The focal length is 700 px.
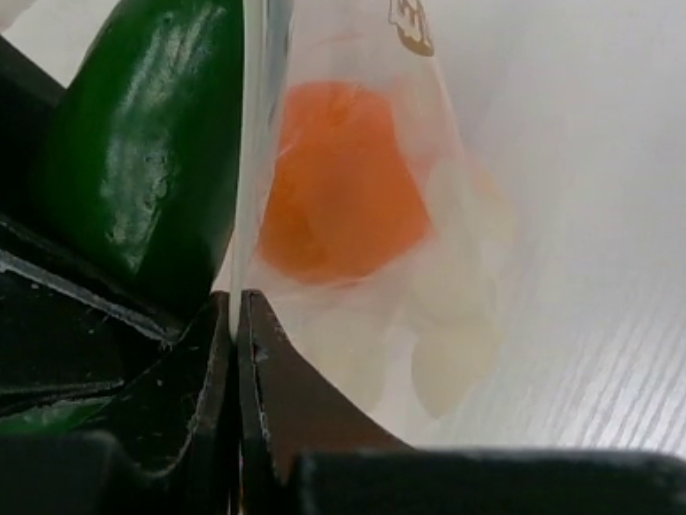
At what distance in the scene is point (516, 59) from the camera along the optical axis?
0.295 metres

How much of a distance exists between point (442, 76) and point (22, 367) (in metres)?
0.231

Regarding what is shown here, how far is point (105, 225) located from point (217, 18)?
41 mm

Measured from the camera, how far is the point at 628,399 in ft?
0.920

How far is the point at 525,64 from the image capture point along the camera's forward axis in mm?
295

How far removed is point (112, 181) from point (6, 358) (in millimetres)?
35

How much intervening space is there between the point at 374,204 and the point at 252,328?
0.462 ft

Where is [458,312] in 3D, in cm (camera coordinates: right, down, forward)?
(4.6, 2.2, 29.4)

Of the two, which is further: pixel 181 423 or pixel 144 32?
pixel 144 32

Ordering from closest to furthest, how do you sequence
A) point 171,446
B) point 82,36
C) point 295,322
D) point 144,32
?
point 171,446
point 144,32
point 295,322
point 82,36

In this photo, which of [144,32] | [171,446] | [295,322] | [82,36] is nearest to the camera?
[171,446]

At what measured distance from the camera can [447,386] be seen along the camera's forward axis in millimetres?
293

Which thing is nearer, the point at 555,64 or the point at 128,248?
the point at 128,248

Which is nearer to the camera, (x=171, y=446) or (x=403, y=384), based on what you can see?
(x=171, y=446)

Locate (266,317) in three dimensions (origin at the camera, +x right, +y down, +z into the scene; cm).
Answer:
(-1.4, 1.1, 12.9)

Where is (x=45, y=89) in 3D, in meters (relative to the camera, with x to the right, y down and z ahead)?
(-0.066, -0.037, 0.145)

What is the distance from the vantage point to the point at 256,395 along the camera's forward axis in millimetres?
92

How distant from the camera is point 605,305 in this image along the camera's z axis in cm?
28.4

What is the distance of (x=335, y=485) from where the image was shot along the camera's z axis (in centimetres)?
3.4

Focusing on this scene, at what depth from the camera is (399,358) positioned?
298 mm

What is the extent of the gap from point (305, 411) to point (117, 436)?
0.024 meters

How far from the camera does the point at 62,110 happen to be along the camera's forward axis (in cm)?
12.2

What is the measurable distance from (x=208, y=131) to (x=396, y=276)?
6.98 inches
